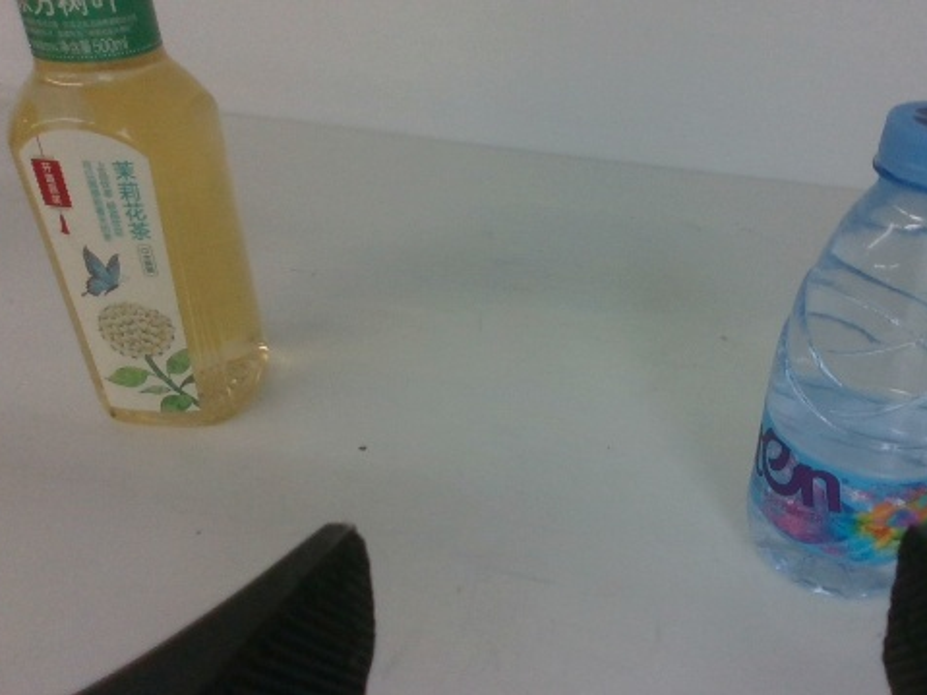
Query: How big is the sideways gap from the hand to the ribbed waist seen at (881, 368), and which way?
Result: right 75 millimetres
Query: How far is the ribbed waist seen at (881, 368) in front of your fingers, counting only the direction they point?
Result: approximately 129 millimetres
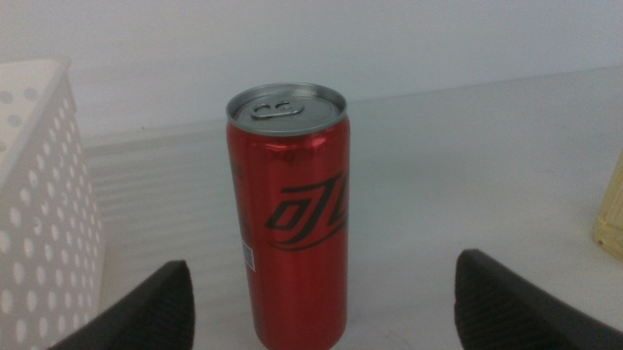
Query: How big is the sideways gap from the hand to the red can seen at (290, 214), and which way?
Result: left 13 millimetres
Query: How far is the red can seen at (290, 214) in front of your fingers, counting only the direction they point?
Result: approximately 70 millimetres
